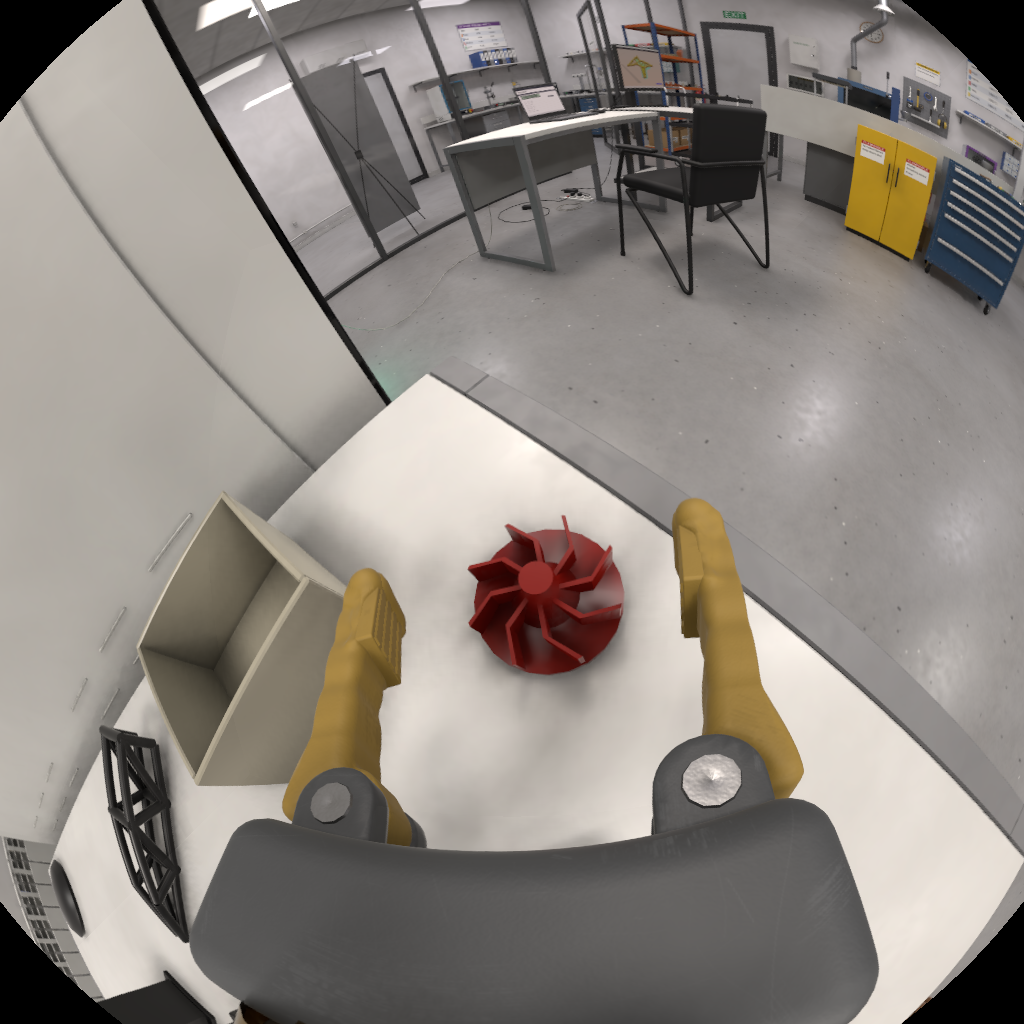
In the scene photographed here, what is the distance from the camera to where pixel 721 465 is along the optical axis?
100.0 centimetres

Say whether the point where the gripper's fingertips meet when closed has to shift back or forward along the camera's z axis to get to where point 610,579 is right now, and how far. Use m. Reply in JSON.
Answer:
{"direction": "forward", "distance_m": 0.039}

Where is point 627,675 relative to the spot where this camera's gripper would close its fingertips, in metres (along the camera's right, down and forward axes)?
(0.045, 0.052, 0.021)

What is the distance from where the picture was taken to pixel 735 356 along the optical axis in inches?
46.59

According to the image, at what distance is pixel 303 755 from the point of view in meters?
0.07

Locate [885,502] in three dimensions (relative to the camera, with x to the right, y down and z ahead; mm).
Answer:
(1140, -29, 792)

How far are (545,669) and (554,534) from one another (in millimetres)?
66

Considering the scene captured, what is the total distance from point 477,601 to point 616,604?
0.07m

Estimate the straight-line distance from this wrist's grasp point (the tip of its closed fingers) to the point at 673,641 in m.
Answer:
0.08

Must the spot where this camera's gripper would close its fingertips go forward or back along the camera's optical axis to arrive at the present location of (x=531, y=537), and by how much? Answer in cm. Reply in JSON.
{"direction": "forward", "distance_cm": 4.0}

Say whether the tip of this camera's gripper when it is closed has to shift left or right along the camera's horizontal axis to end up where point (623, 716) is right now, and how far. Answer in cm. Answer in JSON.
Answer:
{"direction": "right", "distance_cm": 4.2}

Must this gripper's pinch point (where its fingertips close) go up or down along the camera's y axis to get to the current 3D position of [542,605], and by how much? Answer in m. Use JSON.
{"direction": "down", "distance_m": 0.019}

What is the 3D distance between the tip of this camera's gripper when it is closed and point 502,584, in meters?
0.05

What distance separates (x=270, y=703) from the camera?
0.439ft

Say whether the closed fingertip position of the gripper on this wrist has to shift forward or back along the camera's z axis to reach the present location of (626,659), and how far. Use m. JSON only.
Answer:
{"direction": "forward", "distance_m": 0.025}

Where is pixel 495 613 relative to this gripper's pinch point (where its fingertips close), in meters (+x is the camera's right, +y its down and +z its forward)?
(-0.014, 0.027, 0.042)

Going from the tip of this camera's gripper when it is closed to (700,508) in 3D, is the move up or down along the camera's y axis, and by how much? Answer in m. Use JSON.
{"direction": "up", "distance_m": 0.021}

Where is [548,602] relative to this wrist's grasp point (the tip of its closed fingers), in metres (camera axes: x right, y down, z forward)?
(0.009, 0.017, 0.024)

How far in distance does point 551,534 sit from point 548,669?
66mm

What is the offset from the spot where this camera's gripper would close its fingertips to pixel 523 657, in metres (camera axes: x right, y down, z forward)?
(-0.001, 0.045, 0.031)
